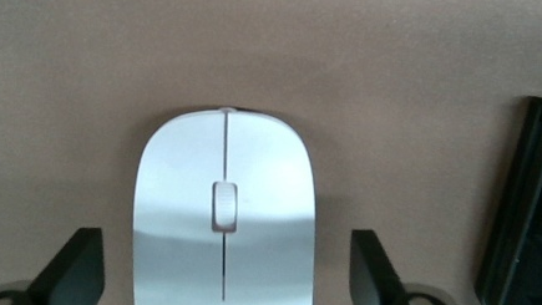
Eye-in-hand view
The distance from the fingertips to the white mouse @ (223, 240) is 0.024 m.
